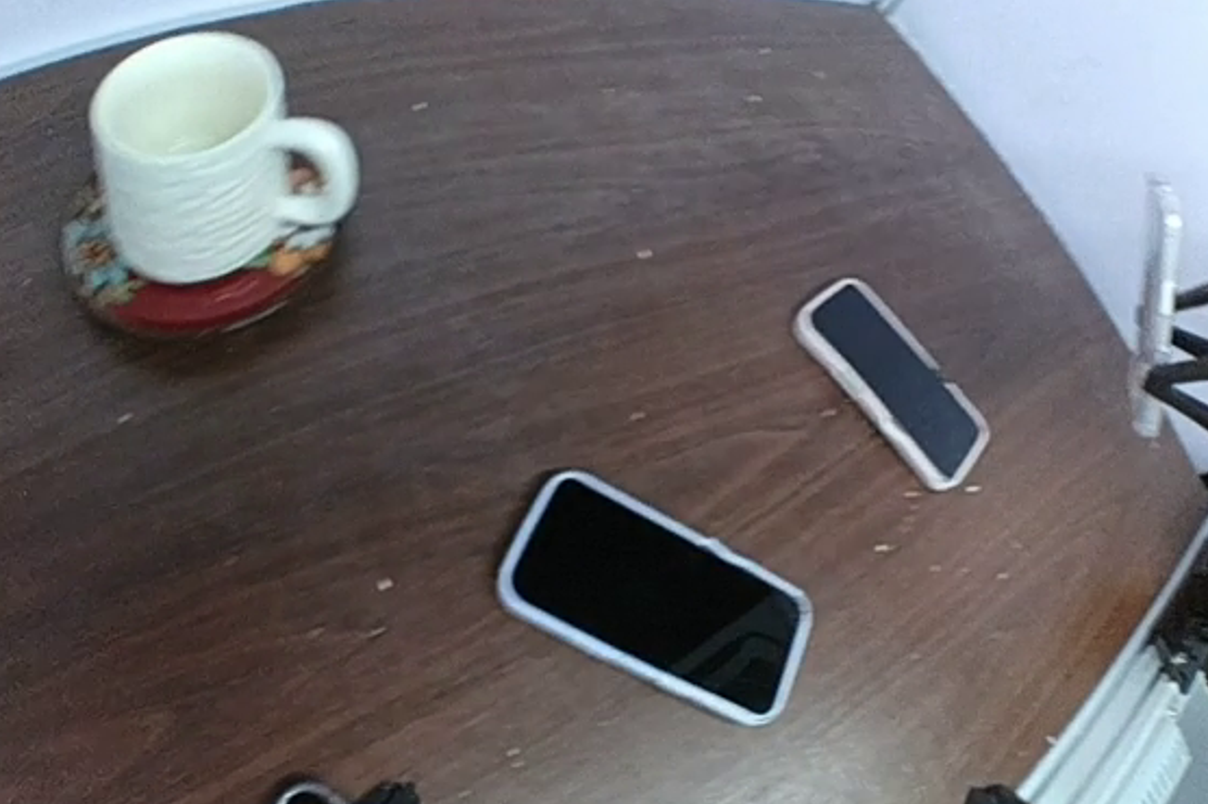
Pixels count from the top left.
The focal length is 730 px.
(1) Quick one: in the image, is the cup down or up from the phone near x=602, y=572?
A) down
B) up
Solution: B
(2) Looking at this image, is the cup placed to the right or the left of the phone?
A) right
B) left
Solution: B
